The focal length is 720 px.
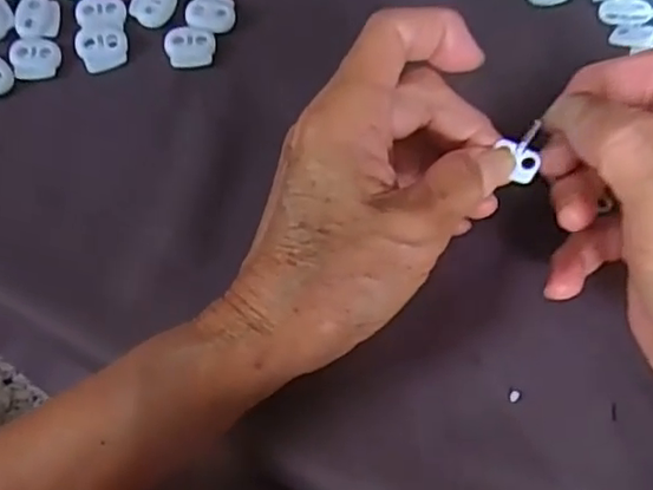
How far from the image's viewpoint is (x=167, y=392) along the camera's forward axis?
0.225 m

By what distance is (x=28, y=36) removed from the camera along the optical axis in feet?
1.060

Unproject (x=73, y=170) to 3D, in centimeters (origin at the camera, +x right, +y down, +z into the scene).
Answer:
(-11.0, -3.2, 30.8)

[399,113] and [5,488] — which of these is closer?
[5,488]

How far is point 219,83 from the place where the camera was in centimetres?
32.1

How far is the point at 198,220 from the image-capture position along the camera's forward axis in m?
0.295

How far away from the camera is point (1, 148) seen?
312 mm

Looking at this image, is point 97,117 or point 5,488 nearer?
point 5,488

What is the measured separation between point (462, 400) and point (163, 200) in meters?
0.145

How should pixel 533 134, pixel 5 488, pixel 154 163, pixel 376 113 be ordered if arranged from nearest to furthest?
pixel 5 488, pixel 376 113, pixel 533 134, pixel 154 163

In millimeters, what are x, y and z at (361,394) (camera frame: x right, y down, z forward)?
(13, 57, 273)

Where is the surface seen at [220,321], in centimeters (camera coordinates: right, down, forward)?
(-3.5, 2.5, 23.6)

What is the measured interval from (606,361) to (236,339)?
15.4 centimetres

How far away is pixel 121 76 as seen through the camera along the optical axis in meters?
0.323

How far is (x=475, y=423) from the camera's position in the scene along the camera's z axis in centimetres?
27.6

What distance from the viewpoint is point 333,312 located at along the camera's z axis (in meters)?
0.233

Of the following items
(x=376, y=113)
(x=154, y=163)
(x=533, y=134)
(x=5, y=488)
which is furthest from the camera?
(x=154, y=163)

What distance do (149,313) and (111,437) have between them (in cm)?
7.0

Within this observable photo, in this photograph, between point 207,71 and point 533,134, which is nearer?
point 533,134

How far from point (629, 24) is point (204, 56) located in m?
0.193

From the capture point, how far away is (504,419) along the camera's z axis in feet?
0.917

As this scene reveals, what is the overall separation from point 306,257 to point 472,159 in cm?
7.8

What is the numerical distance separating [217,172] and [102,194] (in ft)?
0.165
